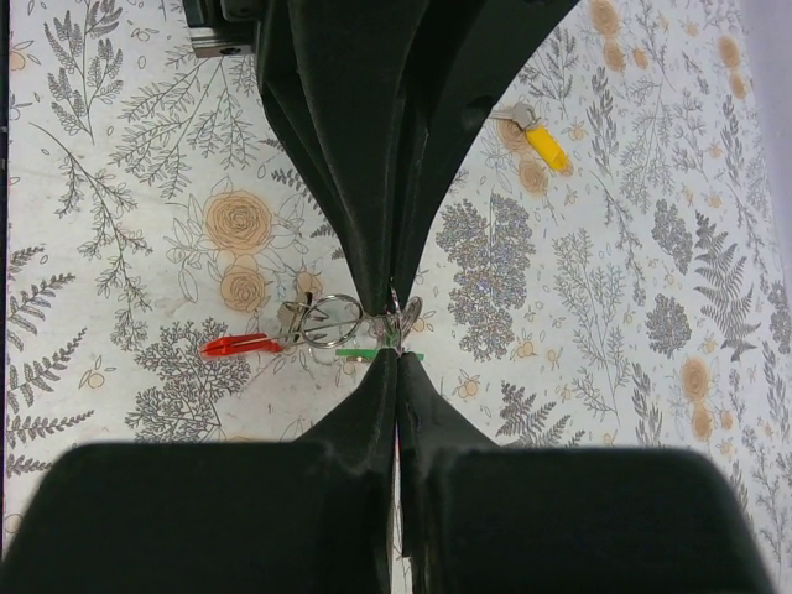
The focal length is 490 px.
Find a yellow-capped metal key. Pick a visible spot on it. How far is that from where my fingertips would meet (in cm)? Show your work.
Where the fingertips would meet: at (398, 363), depth ≈ 14.9 cm
Yellow-capped metal key: at (521, 114), depth ≈ 39.5 cm
Forward = object depth - fingertip depth = 39.5 - 14.9 = 24.6 cm
Right of the fingertips ≈ 10.0 cm
Down from the fingertips ≈ -17.3 cm
Total distance = √(forward² + right² + down²) = √(24.6² + 10.0² + (-17.3)²) = 31.7 cm
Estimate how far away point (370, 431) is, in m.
0.086
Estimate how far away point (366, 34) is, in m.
0.077
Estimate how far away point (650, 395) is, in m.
0.423
